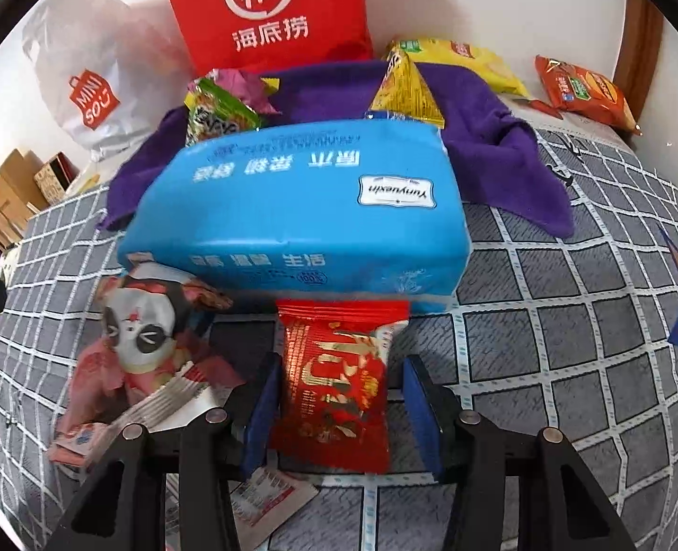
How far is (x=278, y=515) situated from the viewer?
0.081 metres

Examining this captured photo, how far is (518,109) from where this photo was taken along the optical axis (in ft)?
0.821

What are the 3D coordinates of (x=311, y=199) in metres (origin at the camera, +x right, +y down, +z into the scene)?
(-0.010, -0.027, 0.103)

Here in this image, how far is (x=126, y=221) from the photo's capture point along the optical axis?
0.206m

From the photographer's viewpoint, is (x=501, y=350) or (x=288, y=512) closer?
(x=288, y=512)

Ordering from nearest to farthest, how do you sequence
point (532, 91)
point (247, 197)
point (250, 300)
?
point (247, 197)
point (250, 300)
point (532, 91)

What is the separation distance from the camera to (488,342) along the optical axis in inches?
4.75

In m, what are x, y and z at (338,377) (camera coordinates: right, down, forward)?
(0.000, 0.036, 0.099)

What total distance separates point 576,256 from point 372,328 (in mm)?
143

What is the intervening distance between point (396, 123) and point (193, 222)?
4.04 inches

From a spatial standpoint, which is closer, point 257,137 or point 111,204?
point 257,137

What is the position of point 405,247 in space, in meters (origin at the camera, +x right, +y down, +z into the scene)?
(0.021, -0.009, 0.091)

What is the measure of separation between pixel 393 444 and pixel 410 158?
0.380ft

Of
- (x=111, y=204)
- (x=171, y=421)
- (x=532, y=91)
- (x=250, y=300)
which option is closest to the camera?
(x=171, y=421)

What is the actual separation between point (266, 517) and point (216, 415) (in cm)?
5.0

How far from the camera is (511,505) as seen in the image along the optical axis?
7.6 centimetres

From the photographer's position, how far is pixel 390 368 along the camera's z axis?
121mm

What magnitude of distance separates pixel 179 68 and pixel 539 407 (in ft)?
1.667

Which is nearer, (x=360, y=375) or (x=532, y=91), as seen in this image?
(x=360, y=375)

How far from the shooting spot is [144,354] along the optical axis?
83 mm

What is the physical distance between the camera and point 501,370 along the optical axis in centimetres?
11.3

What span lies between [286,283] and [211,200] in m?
0.047

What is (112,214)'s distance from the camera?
18.5cm
